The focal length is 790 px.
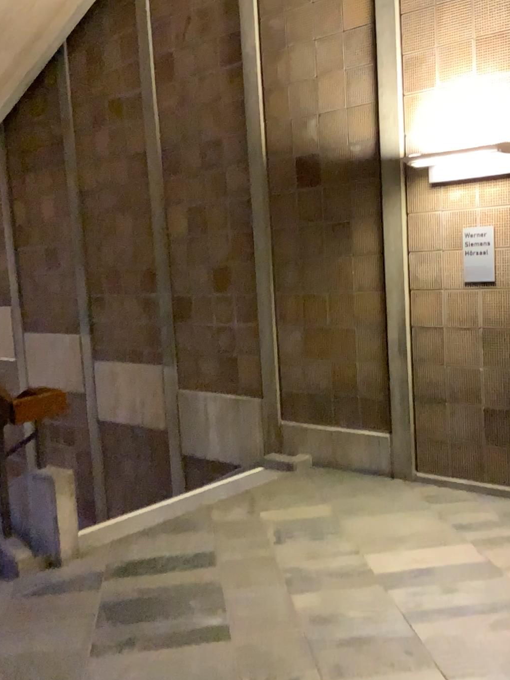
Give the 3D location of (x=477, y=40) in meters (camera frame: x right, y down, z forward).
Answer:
(1.35, -1.82, 4.78)

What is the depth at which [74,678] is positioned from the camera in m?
3.10

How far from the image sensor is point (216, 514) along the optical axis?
4.95 meters

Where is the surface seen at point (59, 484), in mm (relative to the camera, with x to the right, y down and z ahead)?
(-1071, 792, 4376)

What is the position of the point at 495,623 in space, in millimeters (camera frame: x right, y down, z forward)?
(1017, 1193, 3325)

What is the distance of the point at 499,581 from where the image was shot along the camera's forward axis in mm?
3727

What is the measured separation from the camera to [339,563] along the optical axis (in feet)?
13.4

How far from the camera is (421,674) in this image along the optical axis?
117 inches

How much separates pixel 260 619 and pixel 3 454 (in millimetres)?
1782

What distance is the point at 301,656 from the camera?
10.4 ft

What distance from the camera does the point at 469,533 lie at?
4.37 meters

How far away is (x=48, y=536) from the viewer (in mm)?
4361

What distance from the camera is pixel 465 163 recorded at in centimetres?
492
